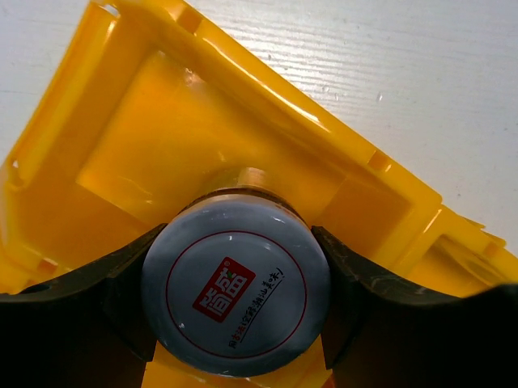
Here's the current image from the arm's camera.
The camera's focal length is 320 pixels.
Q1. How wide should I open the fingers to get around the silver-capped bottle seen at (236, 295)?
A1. 5.8 centimetres wide.

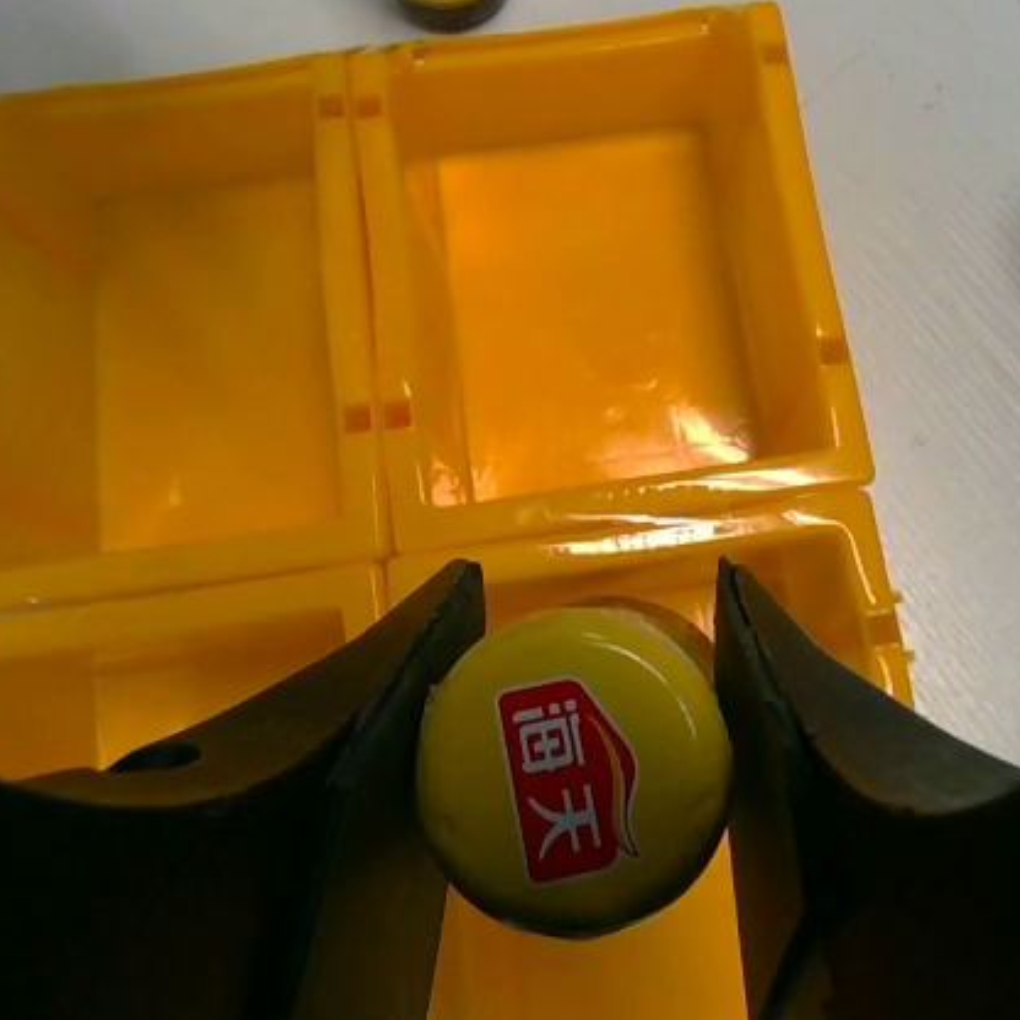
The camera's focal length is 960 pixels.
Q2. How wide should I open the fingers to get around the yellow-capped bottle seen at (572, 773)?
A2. 3.2 centimetres wide.

